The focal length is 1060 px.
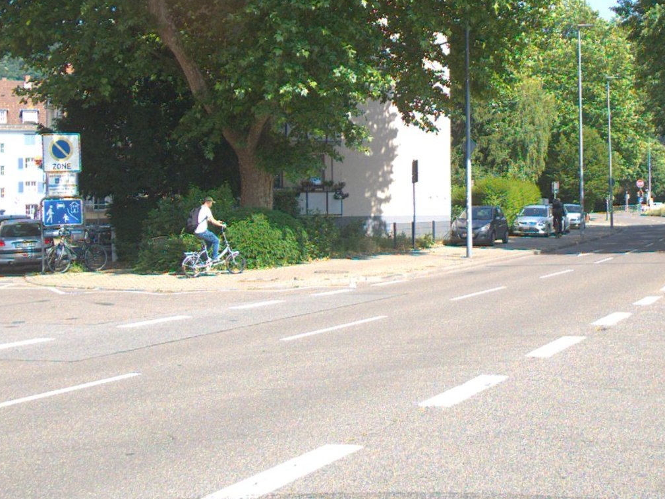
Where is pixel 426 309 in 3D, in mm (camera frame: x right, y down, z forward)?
(1427, 860, 16137)

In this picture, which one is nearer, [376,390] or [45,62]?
[376,390]

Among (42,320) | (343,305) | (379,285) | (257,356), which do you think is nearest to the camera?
(257,356)

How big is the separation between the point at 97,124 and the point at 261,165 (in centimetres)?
681

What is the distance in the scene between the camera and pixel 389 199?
43720mm

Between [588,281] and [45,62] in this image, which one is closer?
[588,281]

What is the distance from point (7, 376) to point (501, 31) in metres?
25.1

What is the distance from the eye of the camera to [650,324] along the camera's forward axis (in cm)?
1303

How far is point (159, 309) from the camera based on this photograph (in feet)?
58.6

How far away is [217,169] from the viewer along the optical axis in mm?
33786

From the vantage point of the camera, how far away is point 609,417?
24.4ft

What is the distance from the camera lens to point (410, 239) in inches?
1576

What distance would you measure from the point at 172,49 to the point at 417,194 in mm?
17658

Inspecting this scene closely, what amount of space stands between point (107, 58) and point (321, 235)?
773 cm

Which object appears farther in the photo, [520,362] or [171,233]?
[171,233]

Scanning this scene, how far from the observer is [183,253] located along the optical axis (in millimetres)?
27089

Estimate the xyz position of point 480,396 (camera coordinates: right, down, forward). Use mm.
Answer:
(1174, 1114, 8502)

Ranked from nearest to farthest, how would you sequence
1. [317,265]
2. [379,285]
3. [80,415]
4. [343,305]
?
[80,415] → [343,305] → [379,285] → [317,265]

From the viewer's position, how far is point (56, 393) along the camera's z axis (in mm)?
9325

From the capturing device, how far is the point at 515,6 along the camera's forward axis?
3350 cm

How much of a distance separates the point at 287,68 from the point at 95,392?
16.1 metres

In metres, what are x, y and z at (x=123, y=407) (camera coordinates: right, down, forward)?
(-1.64, 1.18, 8.52)

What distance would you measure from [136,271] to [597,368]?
19330mm
